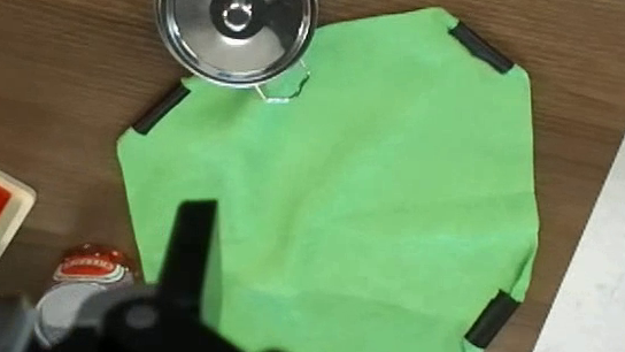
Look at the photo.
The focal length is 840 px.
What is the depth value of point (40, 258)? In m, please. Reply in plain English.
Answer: 0.650 m, roughly.
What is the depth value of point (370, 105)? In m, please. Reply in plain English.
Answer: 0.595 m, roughly.
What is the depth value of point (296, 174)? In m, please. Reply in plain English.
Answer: 0.617 m, roughly.
